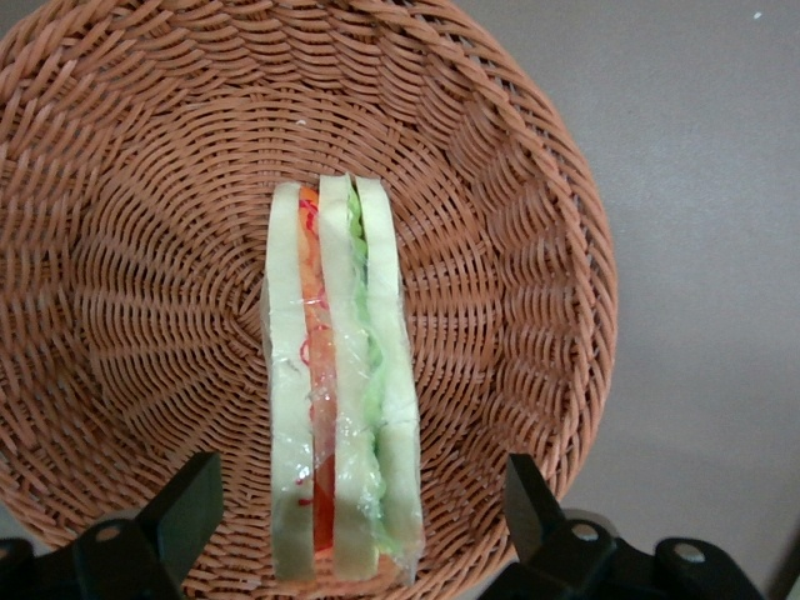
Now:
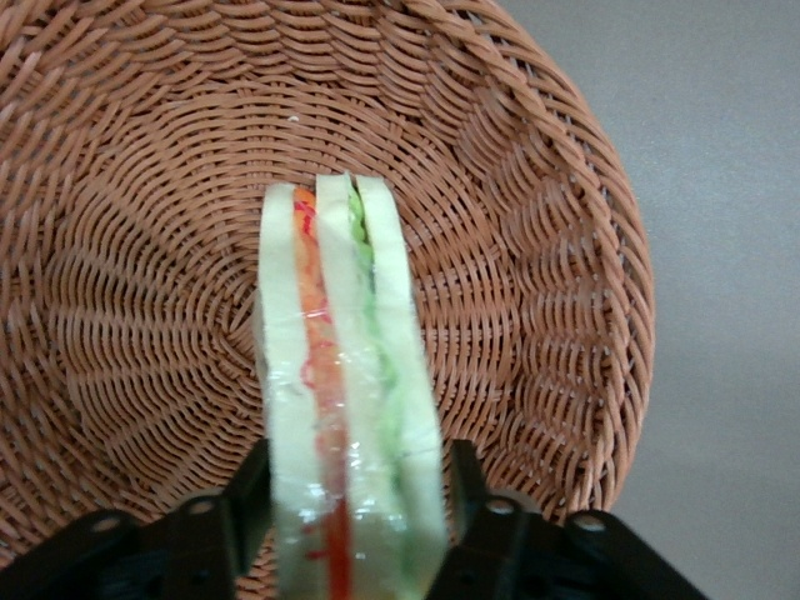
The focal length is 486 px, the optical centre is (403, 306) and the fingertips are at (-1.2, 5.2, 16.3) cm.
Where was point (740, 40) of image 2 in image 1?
[709, 60]
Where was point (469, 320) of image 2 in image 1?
[456, 309]
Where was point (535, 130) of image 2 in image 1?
[516, 142]
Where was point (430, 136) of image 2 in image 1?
[425, 141]
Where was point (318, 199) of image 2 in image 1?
[320, 198]
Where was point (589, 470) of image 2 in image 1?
[556, 444]
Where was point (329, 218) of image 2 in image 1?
[329, 215]
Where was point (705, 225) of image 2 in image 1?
[673, 228]
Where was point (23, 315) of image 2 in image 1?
[51, 295]
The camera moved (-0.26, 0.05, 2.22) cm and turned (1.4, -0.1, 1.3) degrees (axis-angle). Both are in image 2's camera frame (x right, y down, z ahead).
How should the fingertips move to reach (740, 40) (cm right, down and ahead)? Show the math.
In image 1: (709, 60)
Lens distortion: small
Corrected for the turn = (709, 60) rotated by (-1.4, 0.1, -1.3) degrees = (701, 68)
Disparity in x = 701 − 740 = -39 px
Pixels from centre = 701 − 403 = 298 px
Depth = (focal length × move right − pixels from centre × move ahead) ÷ disparity = (486 × (-0.26) − 298 × 2.22) ÷ (-39) = (-126.36 − 661.56) ÷ (-39) = -787.92 ÷ (-39) = 20.2 cm
Right of the camera = (x − centre x) × depth ÷ focal length = (740 − 403) × 20.2 ÷ 486 = 14.0 cm
Down from the camera = (y − centre y) × depth ÷ focal length = (40 − 306) × 20.2 ÷ 486 = -11.1 cm
Offset = (right, down, depth) − fingertips = (14.0, -11.1, 20.2) − (-1.2, 5.2, 16.3) = (15.2, -16.3, 3.9) cm
Between the fingers? no
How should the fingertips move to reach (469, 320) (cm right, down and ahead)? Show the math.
In image 1: (456, 309)
Lens distortion: small
Corrected for the turn = (456, 309) rotated by (-1.4, 0.1, -1.3) degrees = (457, 320)
Disparity in x = 457 − 469 = -12 px
Pixels from centre = 457 − 403 = 54 px
Depth = (focal length × move right − pixels from centre × move ahead) ÷ disparity = (486 × (-0.26) − 54 × 2.22) ÷ (-12) = (-126.36 − 119.88) ÷ (-12) = -246.24 ÷ (-12) = 20.5 cm
Right of the camera = (x − centre x) × depth ÷ focal length = (469 − 403) × 20.5 ÷ 486 = 2.8 cm
Down from the camera = (y − centre y) × depth ÷ focal length = (320 − 306) × 20.5 ÷ 486 = 0.6 cm
Offset = (right, down, depth) − fingertips = (2.8, 0.6, 20.5) − (-1.2, 5.2, 16.3) = (4.0, -4.6, 4.2) cm
Between the fingers? no
